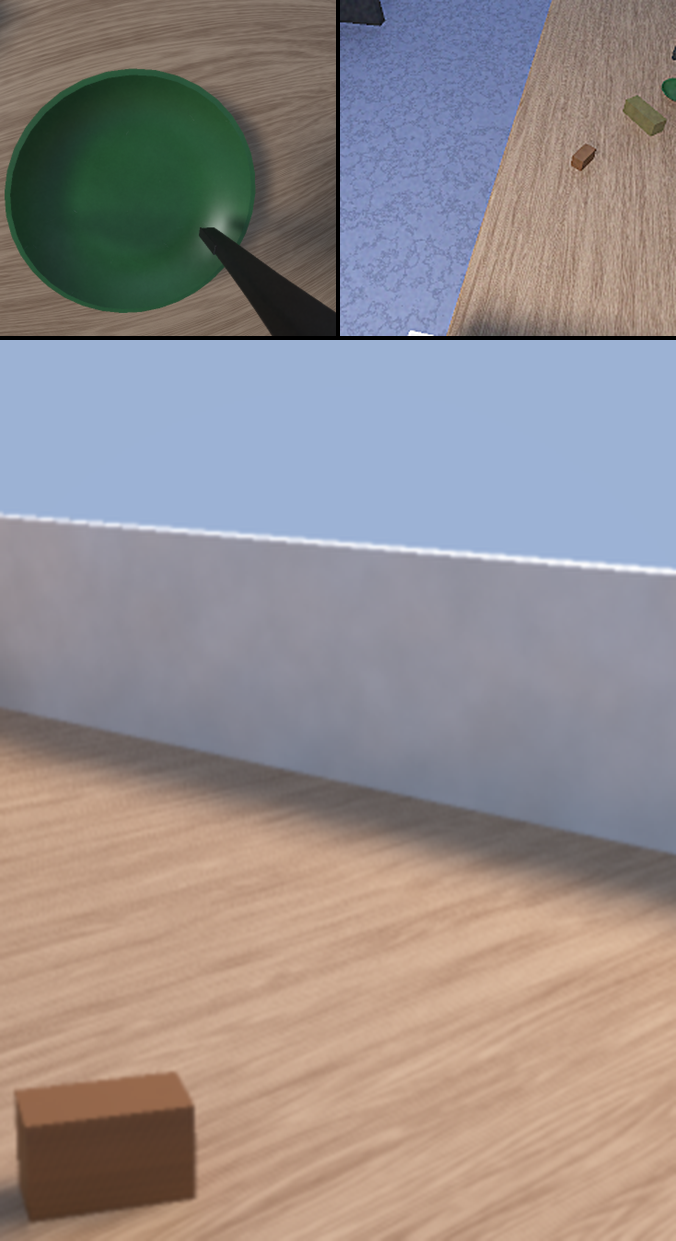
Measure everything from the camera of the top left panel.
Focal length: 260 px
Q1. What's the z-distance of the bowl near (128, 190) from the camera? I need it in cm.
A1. About 14.2 cm from the camera.

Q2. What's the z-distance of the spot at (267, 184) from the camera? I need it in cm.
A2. About 17.2 cm from the camera.

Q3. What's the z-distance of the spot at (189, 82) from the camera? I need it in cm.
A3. About 12.0 cm from the camera.

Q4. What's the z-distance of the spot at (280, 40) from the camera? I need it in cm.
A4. About 15.9 cm from the camera.

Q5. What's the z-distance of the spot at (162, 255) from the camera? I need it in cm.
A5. About 15.2 cm from the camera.

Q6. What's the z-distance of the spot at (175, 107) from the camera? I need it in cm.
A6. About 13.1 cm from the camera.

